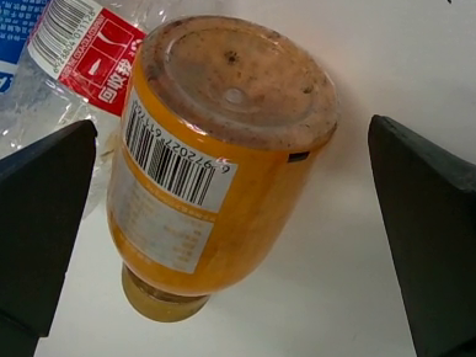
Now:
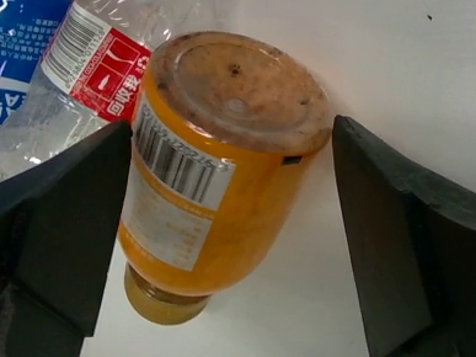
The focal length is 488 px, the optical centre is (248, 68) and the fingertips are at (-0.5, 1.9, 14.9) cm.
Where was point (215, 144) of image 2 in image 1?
[212, 142]
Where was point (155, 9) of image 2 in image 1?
out of view
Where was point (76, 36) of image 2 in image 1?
[65, 17]
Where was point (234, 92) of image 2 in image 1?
[231, 82]
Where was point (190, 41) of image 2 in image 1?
[182, 27]
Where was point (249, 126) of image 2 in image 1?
[249, 120]
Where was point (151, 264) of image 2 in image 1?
[149, 266]
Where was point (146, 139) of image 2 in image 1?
[139, 136]
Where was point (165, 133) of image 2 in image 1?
[158, 132]
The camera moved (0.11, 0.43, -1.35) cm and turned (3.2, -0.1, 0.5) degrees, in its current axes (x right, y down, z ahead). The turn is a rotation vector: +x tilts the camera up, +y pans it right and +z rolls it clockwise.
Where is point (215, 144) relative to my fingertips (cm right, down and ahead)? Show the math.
Match in image 1: (212, 142)
Lens distortion: small
Without the rotation = (212, 142) rotated by (-3.2, 0.1, -0.5) degrees = (213, 170)
Parallax in y = 170 - 144 = 26 px
Pixels from centre = 170 - 68 = 102 px
Depth = (focal length · move down - pixels from centre · move ahead) / parallax = (488 · 0.43 - 102 · (-1.35)) / 26 = (209.84 - (-137.7)) / 26 = 347.54 / 26 = 13.4 cm
Right of the camera = (x - centre x) · depth / focal length = (215 - 248) · 13.4 / 488 = -0.9 cm
Down from the camera = (y - centre y) · depth / focal length = (144 - 68) · 13.4 / 488 = 2.1 cm
From the fingertips = (right, down, depth) - fingertips = (-0.9, 2.1, 13.4) - (-0.5, 1.9, 14.9) = (-0.4, 0.2, -1.5) cm
Between the fingers? maybe
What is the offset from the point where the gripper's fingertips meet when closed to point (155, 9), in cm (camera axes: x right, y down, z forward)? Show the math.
Match in image 1: out of view, so can't triangulate
Depth ≈ 19.2 cm
Right of the camera = (x - centre x) · depth / focal length = (155 - 248) · 19.2 / 488 = -3.7 cm
Down from the camera = (y - centre y) · depth / focal length = (9 - 68) · 19.2 / 488 = -2.3 cm
From the fingertips = (right, down, depth) - fingertips = (-3.7, -2.3, 19.2) - (-0.5, 1.9, 14.9) = (-3.2, -4.2, 4.3) cm
Between the fingers? no
